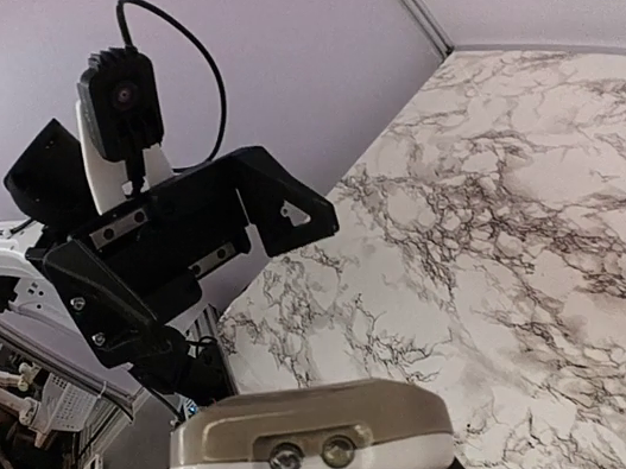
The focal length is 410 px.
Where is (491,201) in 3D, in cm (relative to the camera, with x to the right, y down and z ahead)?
(21.0, -4.0, 45.1)

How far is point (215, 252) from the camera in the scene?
24.3 cm

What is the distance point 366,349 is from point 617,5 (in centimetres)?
56.3

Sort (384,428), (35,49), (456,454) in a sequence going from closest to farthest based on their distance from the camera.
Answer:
(384,428) → (456,454) → (35,49)

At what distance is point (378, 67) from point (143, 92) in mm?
680

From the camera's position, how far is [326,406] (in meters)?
0.06

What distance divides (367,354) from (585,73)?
18.62 inches

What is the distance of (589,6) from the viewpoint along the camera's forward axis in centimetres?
42.5

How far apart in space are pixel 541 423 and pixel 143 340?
29.7cm

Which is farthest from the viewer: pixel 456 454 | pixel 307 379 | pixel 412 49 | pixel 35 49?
pixel 412 49

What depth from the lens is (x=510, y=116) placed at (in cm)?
50.9

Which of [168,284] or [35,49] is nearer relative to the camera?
[168,284]

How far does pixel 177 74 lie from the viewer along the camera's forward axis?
0.63m

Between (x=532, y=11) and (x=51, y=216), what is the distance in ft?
2.27

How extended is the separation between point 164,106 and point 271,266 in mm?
334

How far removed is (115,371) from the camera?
75.6cm

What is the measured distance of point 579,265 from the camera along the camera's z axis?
0.32 meters

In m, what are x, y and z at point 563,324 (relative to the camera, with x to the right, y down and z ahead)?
(0.218, 0.076, 0.304)

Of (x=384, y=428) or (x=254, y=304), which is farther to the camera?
(x=254, y=304)

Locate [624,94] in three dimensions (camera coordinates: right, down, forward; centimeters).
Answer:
(37.8, -17.3, 37.9)

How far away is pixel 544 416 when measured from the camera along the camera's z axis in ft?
0.88

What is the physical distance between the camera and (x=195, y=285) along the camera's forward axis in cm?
22.4

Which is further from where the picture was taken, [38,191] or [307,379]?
[307,379]
